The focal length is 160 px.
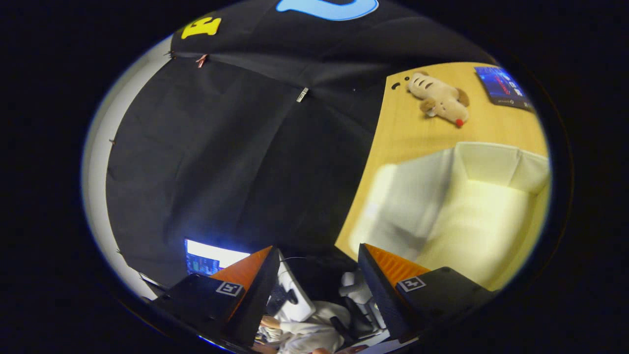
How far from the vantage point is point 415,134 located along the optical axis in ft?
1.26

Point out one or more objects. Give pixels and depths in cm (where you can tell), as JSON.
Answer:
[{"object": "fuzzy beige plush toy", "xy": [439, 100], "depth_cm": 25.9}, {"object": "storage box", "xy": [471, 206]}, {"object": "smooth light wood tabletop", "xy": [408, 133], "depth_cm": 41.0}]

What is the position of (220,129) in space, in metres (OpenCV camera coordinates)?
(-0.466, -0.296, 0.624)

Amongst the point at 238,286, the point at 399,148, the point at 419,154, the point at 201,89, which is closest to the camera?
the point at 238,286

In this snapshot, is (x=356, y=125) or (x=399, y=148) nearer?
(x=399, y=148)

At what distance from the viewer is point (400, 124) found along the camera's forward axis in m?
0.44

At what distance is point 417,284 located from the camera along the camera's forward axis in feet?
0.19

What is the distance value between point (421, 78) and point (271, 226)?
0.95 metres

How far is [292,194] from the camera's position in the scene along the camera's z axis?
80.3 centimetres

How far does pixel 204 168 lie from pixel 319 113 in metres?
0.67

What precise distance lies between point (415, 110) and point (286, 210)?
0.75 meters

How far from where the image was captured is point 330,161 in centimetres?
85.6

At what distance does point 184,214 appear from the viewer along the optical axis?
0.58 meters

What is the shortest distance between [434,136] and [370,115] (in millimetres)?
635

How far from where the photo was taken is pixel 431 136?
334 mm

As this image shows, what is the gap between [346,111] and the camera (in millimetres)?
851

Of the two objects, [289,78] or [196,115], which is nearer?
[196,115]

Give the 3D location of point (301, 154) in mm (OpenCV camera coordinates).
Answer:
(-86, -167, 801)
